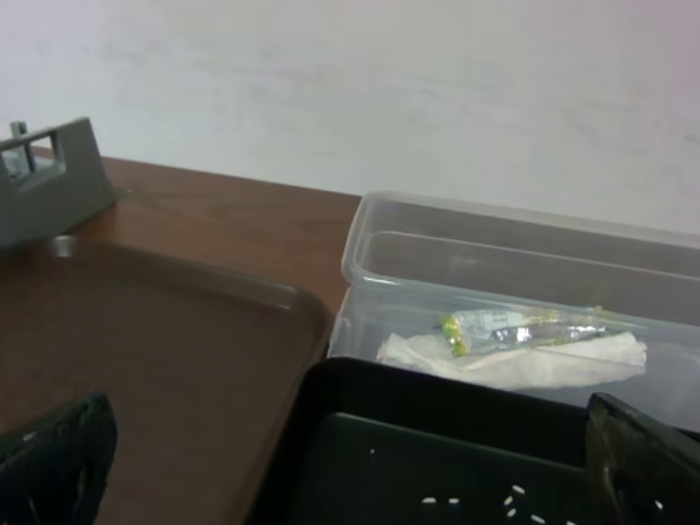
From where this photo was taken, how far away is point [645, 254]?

around 36.5cm

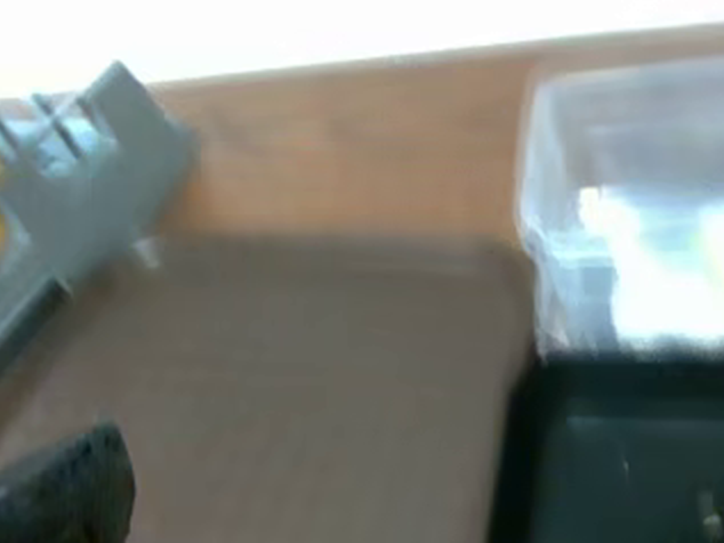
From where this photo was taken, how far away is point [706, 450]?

around 31.1cm

